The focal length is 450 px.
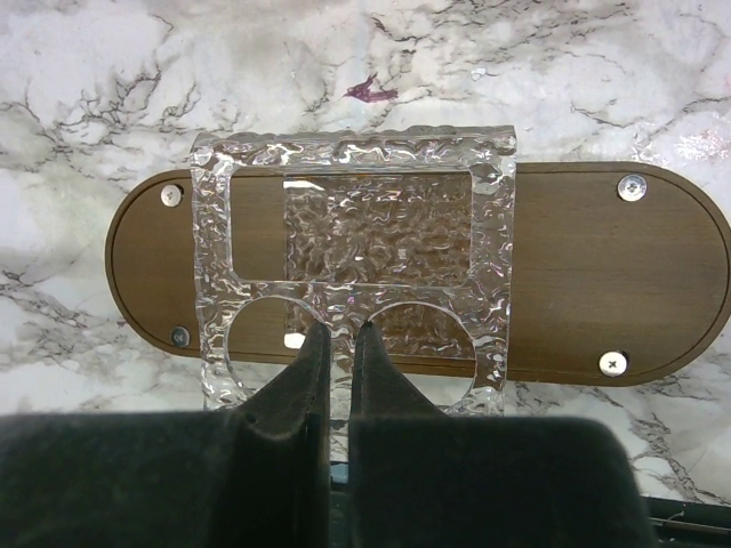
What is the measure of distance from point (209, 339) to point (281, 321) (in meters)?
0.03

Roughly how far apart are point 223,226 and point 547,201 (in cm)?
13.9

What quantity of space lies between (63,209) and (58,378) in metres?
0.11

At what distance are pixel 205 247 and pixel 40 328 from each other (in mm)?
227

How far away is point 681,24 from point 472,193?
170 millimetres

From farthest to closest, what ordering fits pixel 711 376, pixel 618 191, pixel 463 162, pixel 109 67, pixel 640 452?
pixel 109 67 → pixel 711 376 → pixel 618 191 → pixel 463 162 → pixel 640 452

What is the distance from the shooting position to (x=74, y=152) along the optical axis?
276mm

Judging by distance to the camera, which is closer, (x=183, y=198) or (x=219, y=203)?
(x=219, y=203)

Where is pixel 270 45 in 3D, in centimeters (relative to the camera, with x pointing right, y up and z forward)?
(-5.5, 12.8, 24.5)

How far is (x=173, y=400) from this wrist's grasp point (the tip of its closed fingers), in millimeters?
184

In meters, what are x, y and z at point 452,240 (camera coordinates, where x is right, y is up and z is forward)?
(0.024, 0.011, 0.131)

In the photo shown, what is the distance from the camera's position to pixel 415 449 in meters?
0.03

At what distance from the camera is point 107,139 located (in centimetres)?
27.0

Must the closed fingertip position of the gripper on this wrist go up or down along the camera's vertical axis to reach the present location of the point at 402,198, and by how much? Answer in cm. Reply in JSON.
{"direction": "up", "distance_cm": 4.3}

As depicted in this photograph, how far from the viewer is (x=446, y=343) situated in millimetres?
136

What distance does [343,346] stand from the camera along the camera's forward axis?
0.14 metres

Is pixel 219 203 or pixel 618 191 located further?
pixel 618 191

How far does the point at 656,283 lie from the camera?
0.19m

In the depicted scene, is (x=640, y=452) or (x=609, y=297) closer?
(x=640, y=452)

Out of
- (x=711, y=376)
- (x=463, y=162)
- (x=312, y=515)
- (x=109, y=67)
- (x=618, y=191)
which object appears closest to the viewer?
(x=312, y=515)

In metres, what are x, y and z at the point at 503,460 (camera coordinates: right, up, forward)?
(0.009, -0.013, 0.031)

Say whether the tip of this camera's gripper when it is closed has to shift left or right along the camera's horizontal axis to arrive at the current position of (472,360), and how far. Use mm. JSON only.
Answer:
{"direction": "right", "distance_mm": 37}

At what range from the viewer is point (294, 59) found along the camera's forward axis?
244mm

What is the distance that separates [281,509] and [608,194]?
191 mm

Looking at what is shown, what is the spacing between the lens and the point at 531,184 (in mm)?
200

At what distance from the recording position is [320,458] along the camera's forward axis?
9.1 centimetres

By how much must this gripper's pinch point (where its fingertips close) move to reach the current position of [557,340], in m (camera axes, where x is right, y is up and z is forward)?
(0.092, -0.010, 0.055)
